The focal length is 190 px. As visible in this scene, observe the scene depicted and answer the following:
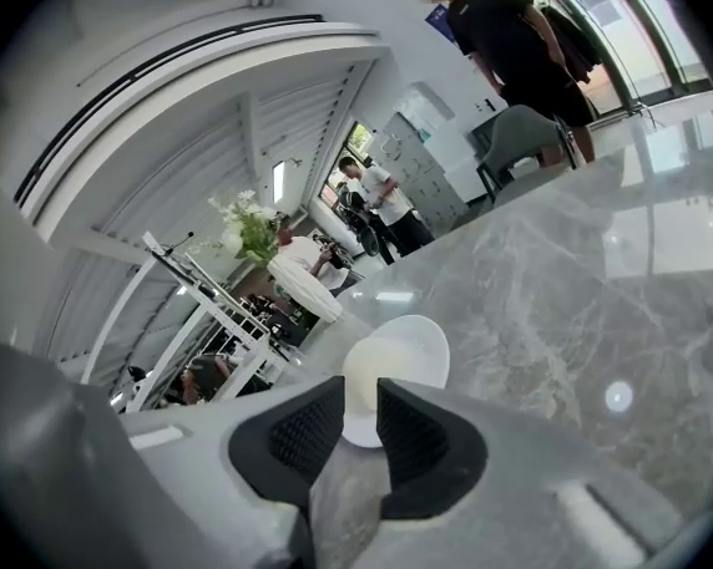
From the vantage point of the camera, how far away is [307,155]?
135.83 inches

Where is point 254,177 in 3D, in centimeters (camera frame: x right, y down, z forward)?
(-156.7, -164.7, 249.5)

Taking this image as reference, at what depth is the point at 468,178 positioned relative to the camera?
6.410 ft

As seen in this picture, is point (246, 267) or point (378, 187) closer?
point (378, 187)

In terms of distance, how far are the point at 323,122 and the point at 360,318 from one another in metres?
3.91

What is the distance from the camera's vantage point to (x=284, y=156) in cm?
287.2

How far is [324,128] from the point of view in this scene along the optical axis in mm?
3025

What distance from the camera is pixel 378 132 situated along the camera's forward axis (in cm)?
228.6

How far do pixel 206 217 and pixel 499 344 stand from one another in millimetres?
3501

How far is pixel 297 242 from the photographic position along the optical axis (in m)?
1.62

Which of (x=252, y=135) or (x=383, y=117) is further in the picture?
(x=383, y=117)

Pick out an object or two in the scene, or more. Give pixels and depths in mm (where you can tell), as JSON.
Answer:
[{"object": "grey marble table", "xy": [566, 296]}, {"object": "chair", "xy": [519, 135]}, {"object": "white plate", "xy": [413, 344]}, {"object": "white vase", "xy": [307, 299], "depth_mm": 421}]

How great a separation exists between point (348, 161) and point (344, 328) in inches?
72.73

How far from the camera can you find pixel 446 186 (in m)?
2.34

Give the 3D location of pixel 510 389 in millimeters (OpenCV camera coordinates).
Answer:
(104, 71, 95)

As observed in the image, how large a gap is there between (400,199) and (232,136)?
2.05 metres

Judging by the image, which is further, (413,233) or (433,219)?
(433,219)

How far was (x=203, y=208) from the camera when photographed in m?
2.20
